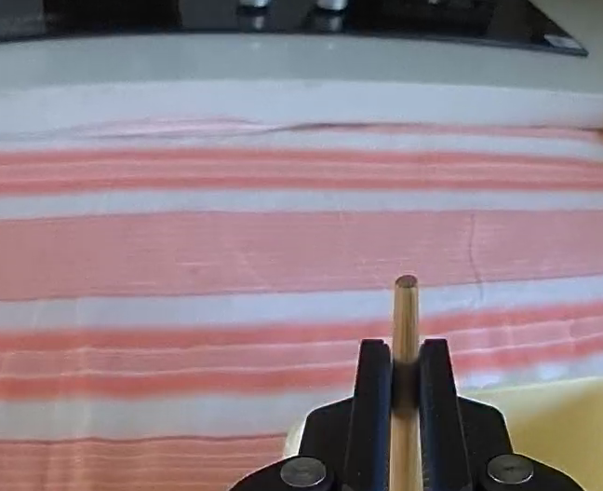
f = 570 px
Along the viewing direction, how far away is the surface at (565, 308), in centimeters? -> ~41.3 centimetres
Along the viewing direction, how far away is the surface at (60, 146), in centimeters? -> ~48.8 centimetres
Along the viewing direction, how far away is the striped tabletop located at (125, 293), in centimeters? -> ~38.6 centimetres
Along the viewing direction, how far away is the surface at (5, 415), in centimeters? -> ~31.0 centimetres
